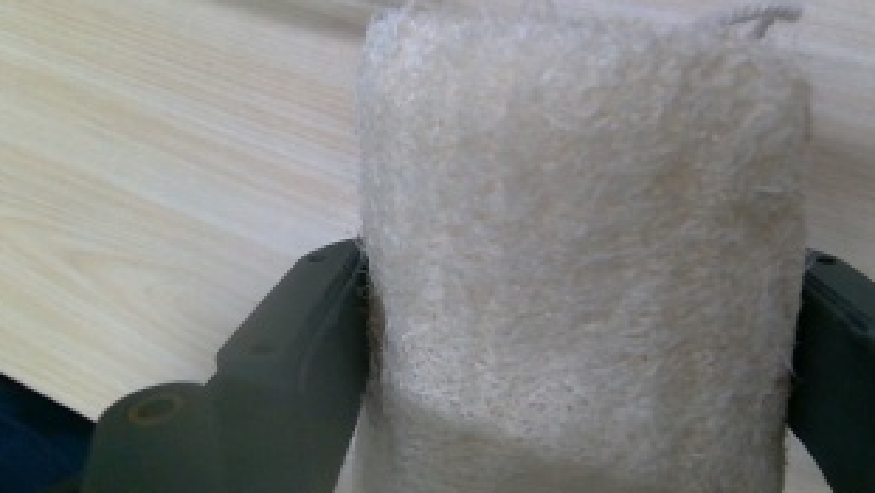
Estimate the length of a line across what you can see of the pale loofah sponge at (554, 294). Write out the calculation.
Real size ≈ 5.4 cm
Opposite edges: (378, 294), (797, 294)
Size in pixels = 797 − 378 = 419 px
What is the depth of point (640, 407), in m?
0.073
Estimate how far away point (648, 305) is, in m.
0.071
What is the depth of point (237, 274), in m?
0.208
